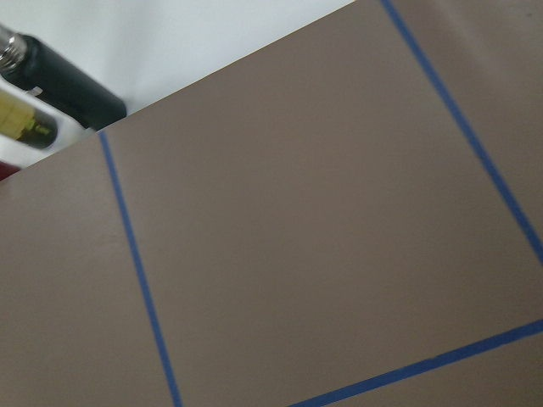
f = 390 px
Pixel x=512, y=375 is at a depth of 35.5 cm.
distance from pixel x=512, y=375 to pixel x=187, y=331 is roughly 32.7 cm
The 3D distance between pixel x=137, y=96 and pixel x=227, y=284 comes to 38.4 cm.
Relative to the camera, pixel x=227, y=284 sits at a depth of 44.4 cm.
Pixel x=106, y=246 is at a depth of 49.3 cm.
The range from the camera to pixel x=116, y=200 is 50.3 cm.
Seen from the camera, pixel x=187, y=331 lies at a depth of 44.7 cm.
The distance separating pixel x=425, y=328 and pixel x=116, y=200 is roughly 38.7 cm.
